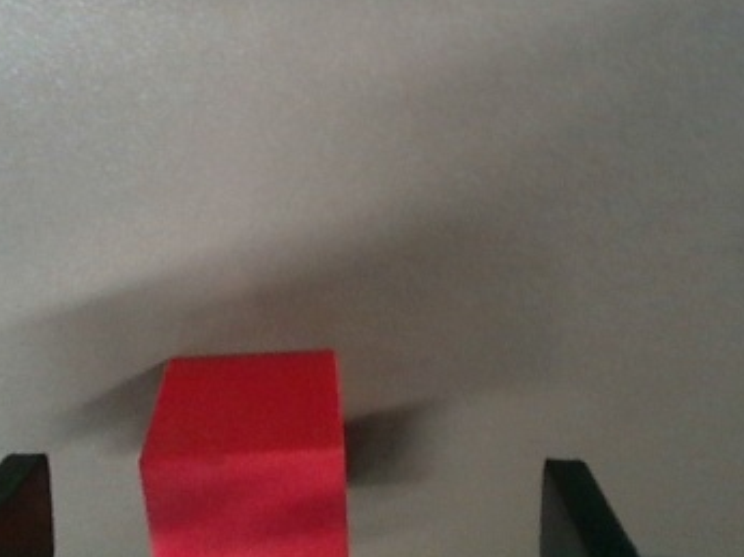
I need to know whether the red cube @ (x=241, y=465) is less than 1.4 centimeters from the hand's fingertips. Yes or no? No.
